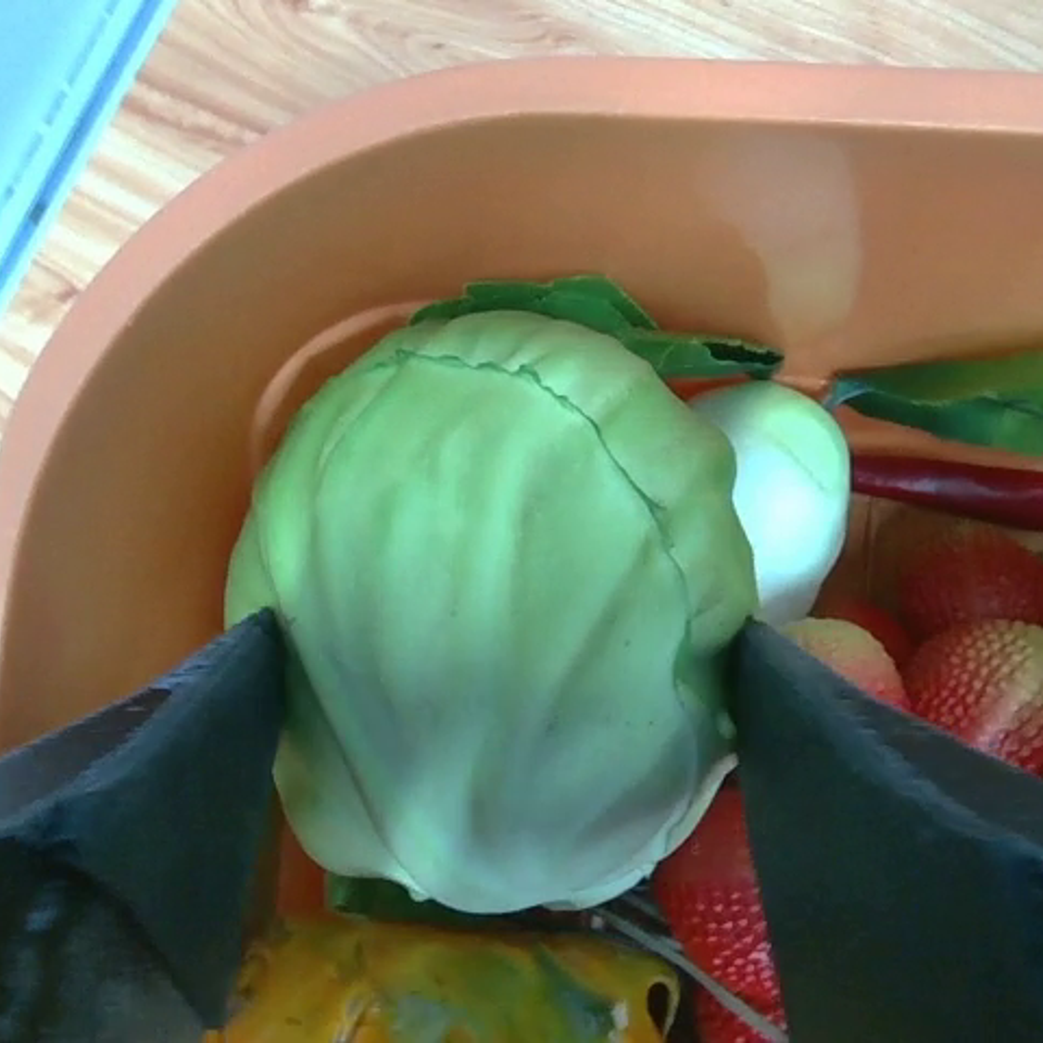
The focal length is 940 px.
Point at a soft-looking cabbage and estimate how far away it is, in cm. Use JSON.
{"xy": [492, 553], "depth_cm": 12.2}
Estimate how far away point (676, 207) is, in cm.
14.1
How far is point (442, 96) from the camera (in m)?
0.12
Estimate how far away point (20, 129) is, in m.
0.33
